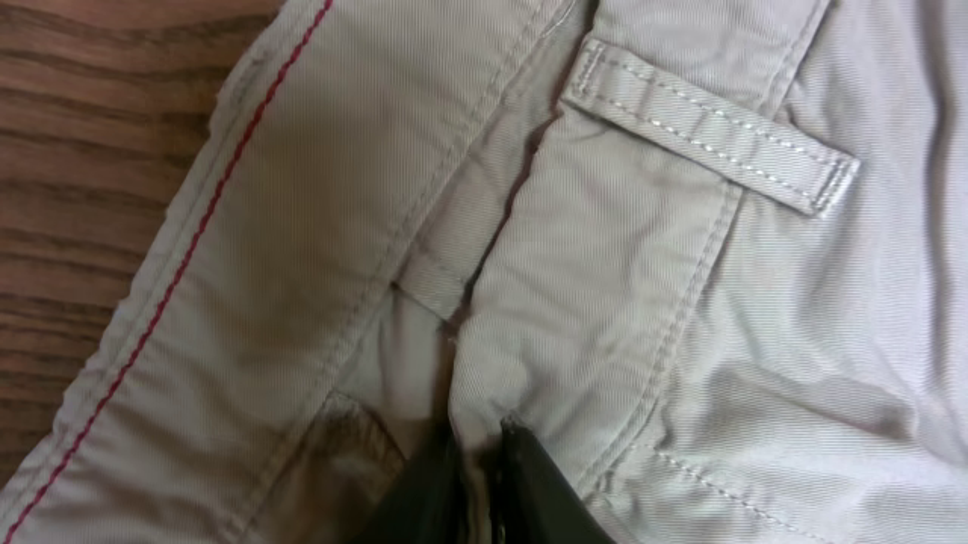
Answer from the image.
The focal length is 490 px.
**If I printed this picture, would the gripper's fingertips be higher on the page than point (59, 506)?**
Yes.

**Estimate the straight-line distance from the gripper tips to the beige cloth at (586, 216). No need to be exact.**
The gap is 2 inches.

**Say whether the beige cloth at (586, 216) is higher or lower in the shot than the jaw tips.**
The beige cloth at (586, 216) is higher in the shot.

